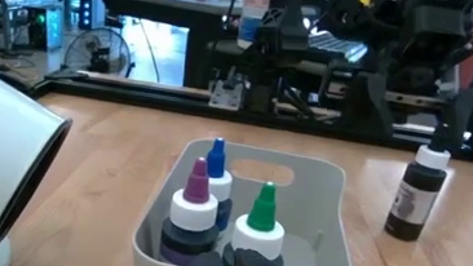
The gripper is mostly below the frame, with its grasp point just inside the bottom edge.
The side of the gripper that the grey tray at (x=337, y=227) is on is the right.
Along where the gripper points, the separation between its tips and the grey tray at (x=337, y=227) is 201 millimeters.
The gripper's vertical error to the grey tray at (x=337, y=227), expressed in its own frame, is 86 millimeters down.
